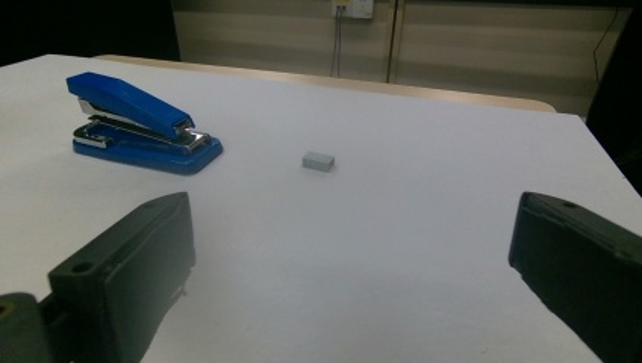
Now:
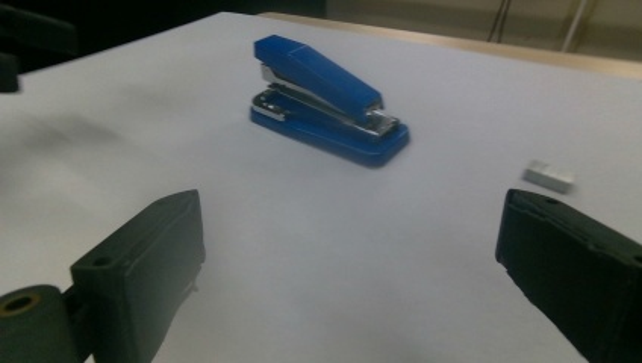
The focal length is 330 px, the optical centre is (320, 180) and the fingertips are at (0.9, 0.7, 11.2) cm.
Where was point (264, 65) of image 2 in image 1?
[81, 100]
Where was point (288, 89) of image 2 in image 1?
[109, 120]
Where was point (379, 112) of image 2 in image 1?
[190, 130]
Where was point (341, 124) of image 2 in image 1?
[159, 144]
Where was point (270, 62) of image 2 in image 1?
[87, 96]
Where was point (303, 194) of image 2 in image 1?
[123, 204]
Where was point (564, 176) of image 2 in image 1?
[327, 160]
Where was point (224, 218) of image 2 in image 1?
[41, 237]
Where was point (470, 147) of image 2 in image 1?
[269, 149]
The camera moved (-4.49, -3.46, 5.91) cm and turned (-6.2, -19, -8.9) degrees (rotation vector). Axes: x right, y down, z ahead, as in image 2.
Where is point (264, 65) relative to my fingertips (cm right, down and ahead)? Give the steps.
In image 1: (81, 100)
Lens distortion: small
With the camera's turn undone = (81, 100) rotated by (6.2, 19, 8.9) degrees = (229, 52)
Shift in x = 229 - 264 = -35 px
Pixels from centre = 229 - 320 = -91 px
Depth = (focal length · move right - pixels from centre · move ahead) / shift = (330 · (-4.49) - (-91) · 5.91) / (-35) = (-1481.7 - (-537.81)) / (-35) = -943.89 / (-35) = 27.0 cm
Right of the camera = (x - centre x) · depth / focal length = (264 - 320) · 27.0 / 330 = -4.6 cm
Down from the camera = (y - centre y) · depth / focal length = (65 - 180) · 27.0 / 330 = -9.4 cm
Offset = (right, down, depth) - fingertips = (-4.6, -9.4, 27.0) - (0.9, 0.7, 11.2) = (-5.5, -10.1, 15.8) cm
Is that point where the fingertips would close? no
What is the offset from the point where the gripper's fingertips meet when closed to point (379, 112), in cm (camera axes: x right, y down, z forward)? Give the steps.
In image 1: (190, 130)
Lens distortion: small
With the camera's turn undone = (190, 130) rotated by (6.2, 19, 8.9) degrees = (315, 87)
Shift in x = 315 - 379 = -64 px
Pixels from centre = 315 - 320 = -5 px
Depth = (focal length · move right - pixels from centre · move ahead) / shift = (330 · (-4.49) - (-5) · 5.91) / (-64) = (-1481.7 - (-29.55)) / (-64) = -1452.15 / (-64) = 22.7 cm
Right of the camera = (x - centre x) · depth / focal length = (379 - 320) · 22.7 / 330 = 4.1 cm
Down from the camera = (y - centre y) · depth / focal length = (112 - 180) · 22.7 / 330 = -4.7 cm
Offset = (right, down, depth) - fingertips = (4.1, -4.7, 22.7) - (0.9, 0.7, 11.2) = (3.2, -5.4, 11.5) cm
Is that point where the fingertips would close? no
